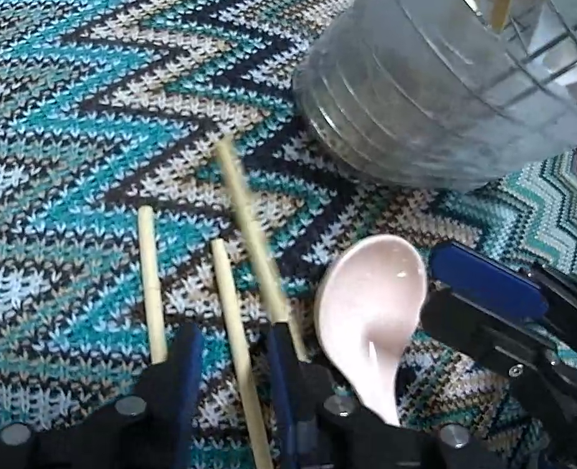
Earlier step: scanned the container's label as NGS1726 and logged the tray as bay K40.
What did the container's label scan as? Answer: NGS1726
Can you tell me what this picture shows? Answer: A robot gripper is over a zigzag-patterned knitted cloth with some thin pale sticks, a pale pink spoon and a clear ridged container on it.
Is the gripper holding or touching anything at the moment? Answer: It seems to have a thin pale stick between or against its fingers, though it's hard to tell whether it is gripping it.
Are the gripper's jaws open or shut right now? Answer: Open
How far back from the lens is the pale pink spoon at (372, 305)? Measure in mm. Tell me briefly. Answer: The pale pink spoon at (372, 305) sits about 139 mm away.
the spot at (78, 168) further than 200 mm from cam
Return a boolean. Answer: false
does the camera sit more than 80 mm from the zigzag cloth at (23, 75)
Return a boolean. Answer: true
